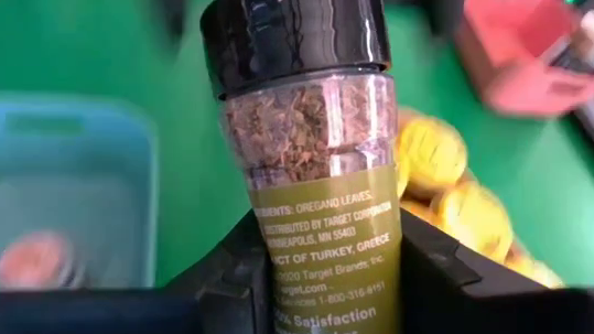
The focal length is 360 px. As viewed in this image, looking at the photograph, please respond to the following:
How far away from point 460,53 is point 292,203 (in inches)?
20.49

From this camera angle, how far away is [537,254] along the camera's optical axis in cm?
35.8

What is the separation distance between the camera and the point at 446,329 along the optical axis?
6.3 cm

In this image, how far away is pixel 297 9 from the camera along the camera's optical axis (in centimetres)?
6.6

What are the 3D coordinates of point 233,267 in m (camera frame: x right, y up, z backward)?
(-0.012, -0.018, -0.065)

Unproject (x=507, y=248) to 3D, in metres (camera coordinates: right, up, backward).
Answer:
(0.127, -0.049, -0.219)

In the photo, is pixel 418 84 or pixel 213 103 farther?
pixel 418 84

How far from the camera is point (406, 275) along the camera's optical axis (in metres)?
0.08

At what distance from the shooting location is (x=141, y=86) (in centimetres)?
34.5

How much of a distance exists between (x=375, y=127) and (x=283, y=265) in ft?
0.11

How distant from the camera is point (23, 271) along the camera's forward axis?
0.18 metres

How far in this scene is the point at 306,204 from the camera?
0.07 metres

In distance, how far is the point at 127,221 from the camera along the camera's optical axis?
0.27m

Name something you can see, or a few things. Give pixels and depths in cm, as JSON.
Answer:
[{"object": "spice jar", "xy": [315, 159], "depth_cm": 6.9}]

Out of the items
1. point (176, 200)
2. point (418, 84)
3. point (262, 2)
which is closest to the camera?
point (262, 2)

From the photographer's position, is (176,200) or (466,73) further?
(466,73)

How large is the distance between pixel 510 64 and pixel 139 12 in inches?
17.09

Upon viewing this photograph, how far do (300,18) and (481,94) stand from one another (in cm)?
46.6
